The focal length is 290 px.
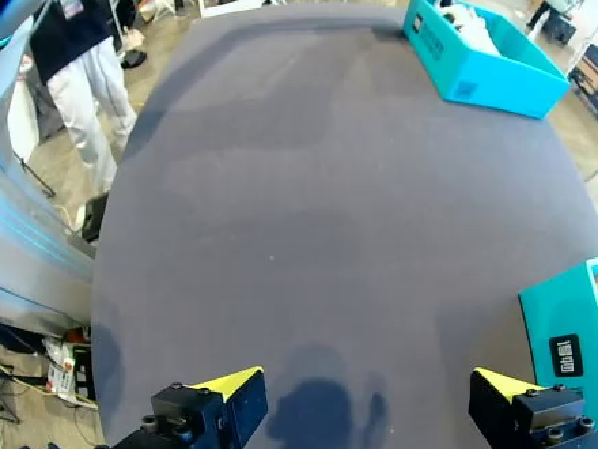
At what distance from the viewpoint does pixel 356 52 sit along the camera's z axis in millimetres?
587

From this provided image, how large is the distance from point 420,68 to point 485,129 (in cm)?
21.9

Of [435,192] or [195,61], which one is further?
[195,61]

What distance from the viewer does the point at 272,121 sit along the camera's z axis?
1.566 ft

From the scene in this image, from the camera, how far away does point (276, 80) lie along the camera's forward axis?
1.762 ft

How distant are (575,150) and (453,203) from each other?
94.48 inches

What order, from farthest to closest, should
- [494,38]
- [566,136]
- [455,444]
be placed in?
[566,136]
[494,38]
[455,444]

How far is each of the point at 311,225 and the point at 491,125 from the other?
431 millimetres

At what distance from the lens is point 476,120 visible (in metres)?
0.475

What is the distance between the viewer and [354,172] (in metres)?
0.417

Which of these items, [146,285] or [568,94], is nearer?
[146,285]

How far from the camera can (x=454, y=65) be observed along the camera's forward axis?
435 mm

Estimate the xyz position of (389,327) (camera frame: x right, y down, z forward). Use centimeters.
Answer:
(10.5, 12.2, 31.3)

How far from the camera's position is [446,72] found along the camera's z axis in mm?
468

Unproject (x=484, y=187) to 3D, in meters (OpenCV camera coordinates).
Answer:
(0.298, -0.073, 0.399)

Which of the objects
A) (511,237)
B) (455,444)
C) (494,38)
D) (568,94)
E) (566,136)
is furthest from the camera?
(568,94)

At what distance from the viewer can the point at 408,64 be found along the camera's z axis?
1.851ft

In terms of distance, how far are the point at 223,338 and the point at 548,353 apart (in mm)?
424

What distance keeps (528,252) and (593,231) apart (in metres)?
0.234

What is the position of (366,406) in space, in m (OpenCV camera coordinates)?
(0.068, 0.206, 0.273)

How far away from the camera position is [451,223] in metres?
0.370

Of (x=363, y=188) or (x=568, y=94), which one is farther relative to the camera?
(x=568, y=94)

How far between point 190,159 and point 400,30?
669 mm
